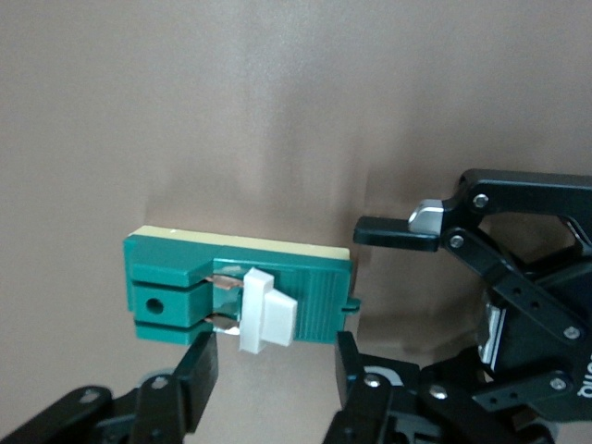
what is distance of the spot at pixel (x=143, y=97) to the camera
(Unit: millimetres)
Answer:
184 millimetres.
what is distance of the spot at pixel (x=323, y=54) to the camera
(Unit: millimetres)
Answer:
168 millimetres.
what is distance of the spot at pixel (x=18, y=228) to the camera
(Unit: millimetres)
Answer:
215 millimetres.
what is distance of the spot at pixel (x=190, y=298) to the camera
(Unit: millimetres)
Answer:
164 millimetres.
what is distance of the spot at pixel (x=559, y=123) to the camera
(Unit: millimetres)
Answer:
165 millimetres.
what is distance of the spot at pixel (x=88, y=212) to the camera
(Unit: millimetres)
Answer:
206 millimetres.
